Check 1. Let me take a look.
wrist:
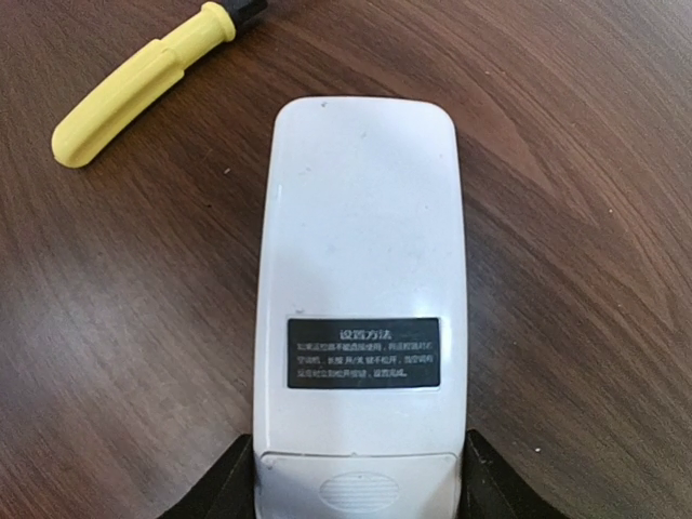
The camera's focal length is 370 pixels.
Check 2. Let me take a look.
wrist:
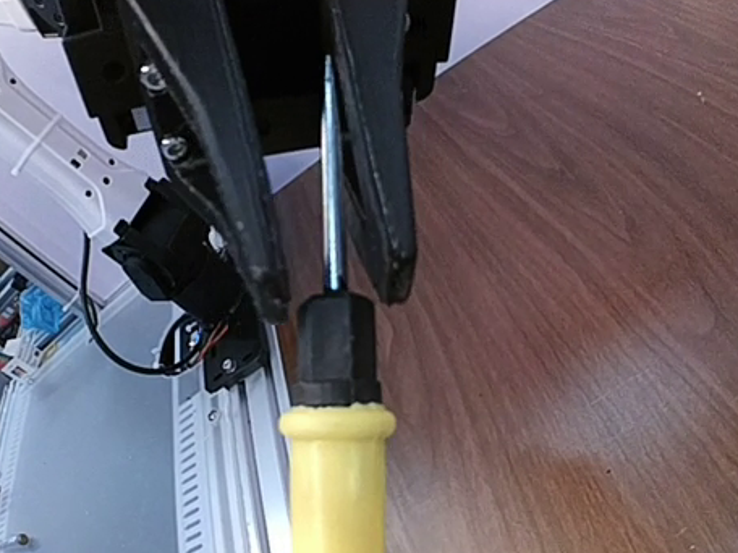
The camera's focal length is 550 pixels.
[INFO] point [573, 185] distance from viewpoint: 39.3 centimeters
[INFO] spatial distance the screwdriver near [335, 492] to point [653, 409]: 24.9 centimeters
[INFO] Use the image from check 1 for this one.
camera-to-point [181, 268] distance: 10.4 centimeters
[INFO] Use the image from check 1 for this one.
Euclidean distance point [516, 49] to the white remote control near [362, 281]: 13.0 centimeters
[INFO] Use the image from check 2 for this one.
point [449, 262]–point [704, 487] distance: 24.7 centimeters
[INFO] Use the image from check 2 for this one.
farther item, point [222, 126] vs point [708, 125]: point [708, 125]
